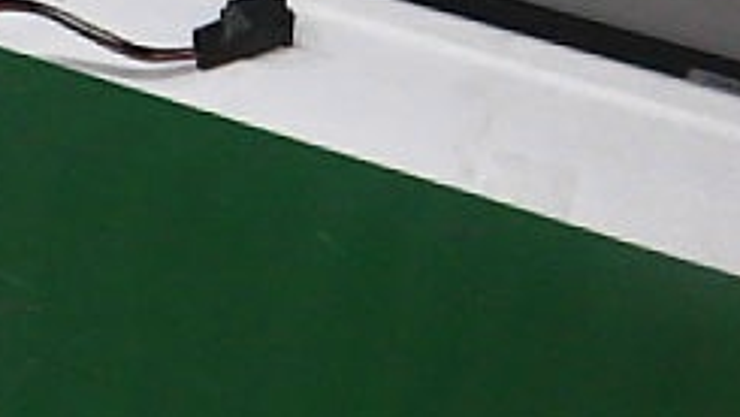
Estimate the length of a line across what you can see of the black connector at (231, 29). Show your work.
Real span ≈ 3.8 cm
Endpoints: (195, 41), (291, 12)
Span in pixels = sqrt((291 - 195)^2 + (41 - 12)^2) = 100 px
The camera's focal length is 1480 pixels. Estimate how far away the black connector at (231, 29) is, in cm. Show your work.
Distance = focal length * real span / span in pixels = 1480 * 3.8 / 100 = 56.2 cm
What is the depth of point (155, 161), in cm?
40.8
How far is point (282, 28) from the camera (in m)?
0.55
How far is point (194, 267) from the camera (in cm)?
38.3
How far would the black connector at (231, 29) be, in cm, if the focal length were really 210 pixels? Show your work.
Distance = focal length * real span / span in pixels = 210 * 3.8 / 100 = 8.0 cm
